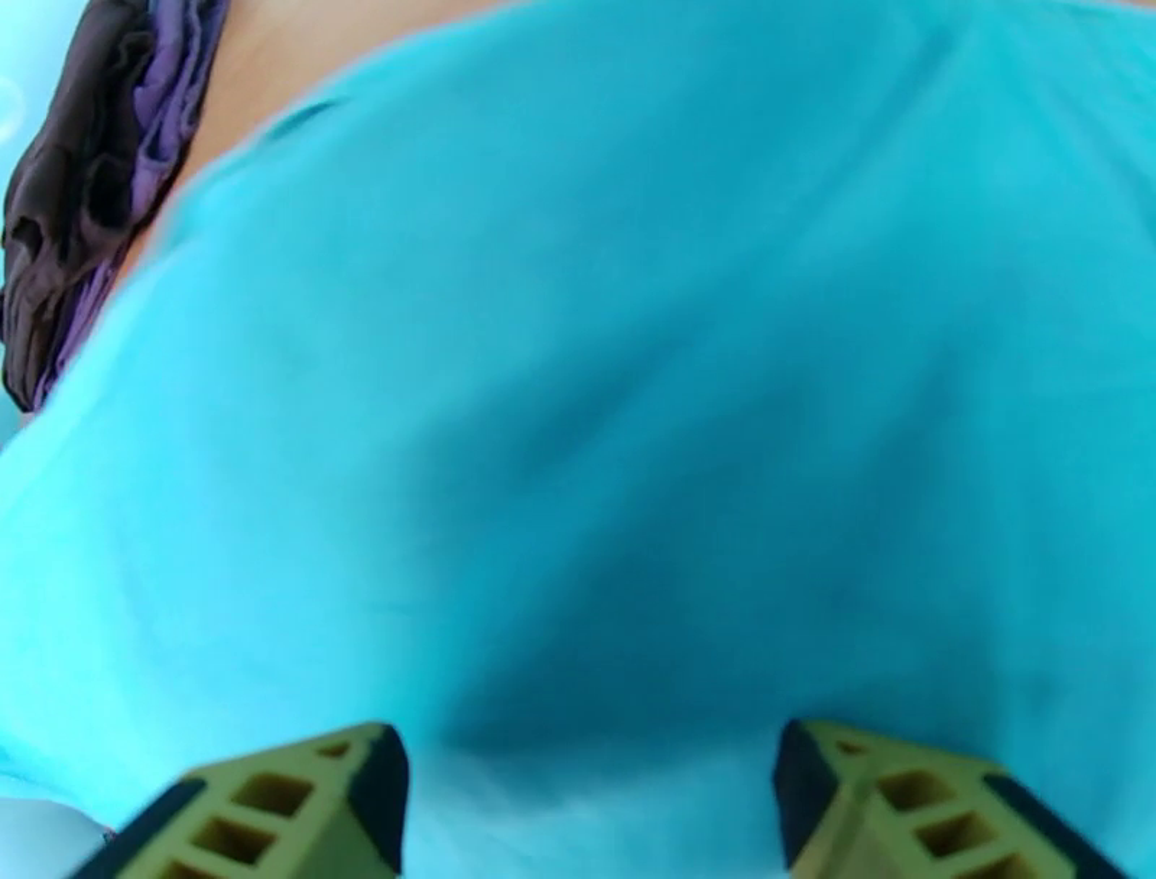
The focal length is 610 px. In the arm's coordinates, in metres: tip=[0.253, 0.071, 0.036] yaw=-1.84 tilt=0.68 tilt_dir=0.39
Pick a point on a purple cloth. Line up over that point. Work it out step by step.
Purple cloth: at (171, 93)
Going straight down, the gripper lands at: (641, 726)
Offset right in the image ≈ -0.249 m
Offset up in the image ≈ 0.248 m
Image right, in the arm's axes = (cos(yaw), sin(yaw)) = (cos(-1.84), sin(-1.84)) = (-0.266, -0.964)
Image up, in the arm's axes = (-sin(yaw), cos(yaw)) = (0.964, -0.266)
Move = offset right · image right + offset up · image up = -0.249 · (-0.266, -0.964) + 0.248 · (0.964, -0.266) = (0.305, 0.174) m
Target = tip + move = (0.253, 0.071) + (0.305, 0.174) = (0.558, 0.245) m
Length of the move = √(0.305² + 0.174²) = 0.351 m
Lined up before moving (within 0.02 m)? 0.351 ≥ 0.02, so no
